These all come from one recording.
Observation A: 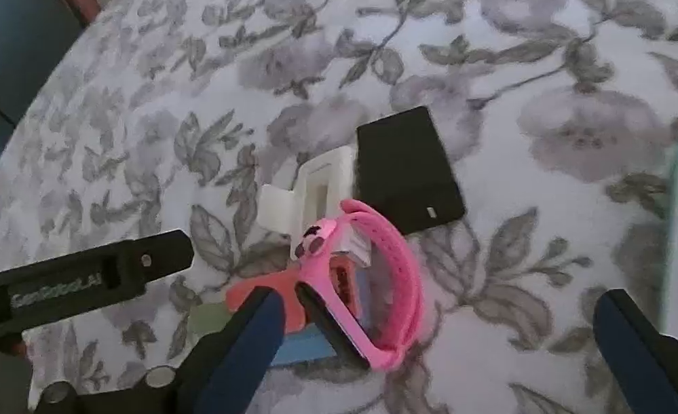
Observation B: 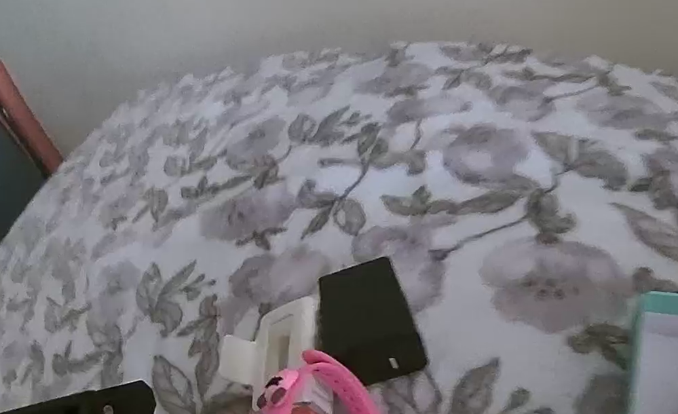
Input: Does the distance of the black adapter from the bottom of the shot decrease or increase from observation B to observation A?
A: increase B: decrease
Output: A
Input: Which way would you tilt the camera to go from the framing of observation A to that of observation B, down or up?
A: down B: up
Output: B
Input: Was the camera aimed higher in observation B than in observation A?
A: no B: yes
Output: B
